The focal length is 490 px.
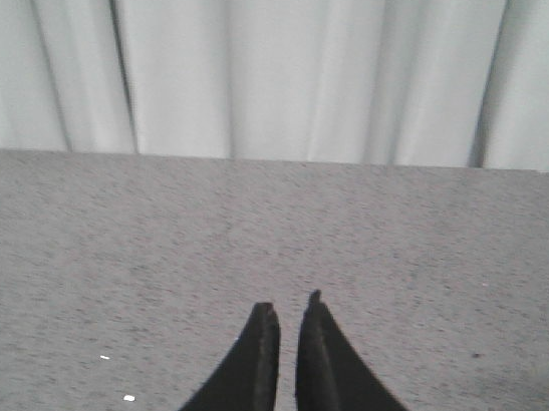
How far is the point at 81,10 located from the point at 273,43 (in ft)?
0.61

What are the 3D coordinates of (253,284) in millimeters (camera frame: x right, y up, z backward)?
(-18, -66, -418)

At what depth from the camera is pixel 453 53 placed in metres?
0.51

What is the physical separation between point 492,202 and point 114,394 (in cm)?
42.8

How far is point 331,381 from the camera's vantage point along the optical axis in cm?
8.0

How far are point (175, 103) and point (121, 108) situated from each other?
0.186ft

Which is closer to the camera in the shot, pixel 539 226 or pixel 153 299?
pixel 153 299

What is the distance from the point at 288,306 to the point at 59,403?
0.17 meters

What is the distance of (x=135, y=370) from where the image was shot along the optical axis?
0.35m

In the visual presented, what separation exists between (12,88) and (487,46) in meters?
0.49

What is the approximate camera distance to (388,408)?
7.3 cm

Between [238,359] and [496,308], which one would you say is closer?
[238,359]

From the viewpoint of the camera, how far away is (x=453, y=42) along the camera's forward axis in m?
0.51

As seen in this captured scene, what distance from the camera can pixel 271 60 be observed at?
1.753ft

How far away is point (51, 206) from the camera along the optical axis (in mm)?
479

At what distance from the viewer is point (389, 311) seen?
406 mm

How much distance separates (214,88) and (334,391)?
1.577ft

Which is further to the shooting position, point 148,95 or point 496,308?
point 148,95

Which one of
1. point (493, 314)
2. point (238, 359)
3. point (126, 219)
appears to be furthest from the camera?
point (126, 219)

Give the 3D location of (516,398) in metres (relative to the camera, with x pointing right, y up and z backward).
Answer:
(0.172, -0.137, -0.351)

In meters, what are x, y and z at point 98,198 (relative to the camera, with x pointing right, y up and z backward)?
(-0.172, 0.007, -0.493)

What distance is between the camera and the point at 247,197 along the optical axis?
1.692ft

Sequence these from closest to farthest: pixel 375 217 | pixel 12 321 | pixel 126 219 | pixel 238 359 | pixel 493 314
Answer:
pixel 238 359, pixel 12 321, pixel 493 314, pixel 126 219, pixel 375 217
